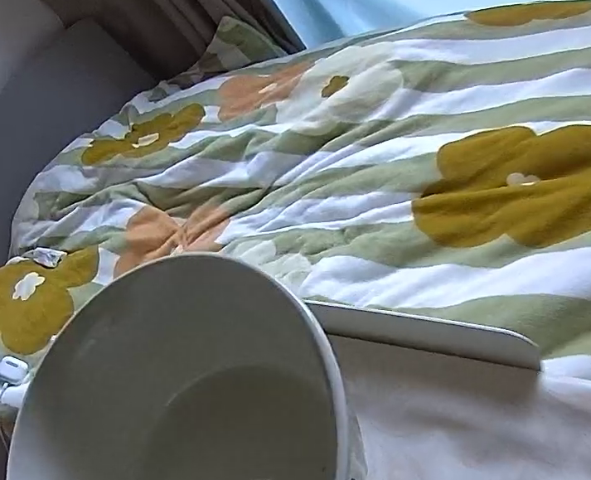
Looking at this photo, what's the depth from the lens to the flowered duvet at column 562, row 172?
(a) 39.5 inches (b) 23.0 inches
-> (b) 23.0 inches
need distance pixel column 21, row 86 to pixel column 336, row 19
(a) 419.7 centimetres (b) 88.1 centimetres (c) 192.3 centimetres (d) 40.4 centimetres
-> (b) 88.1 centimetres
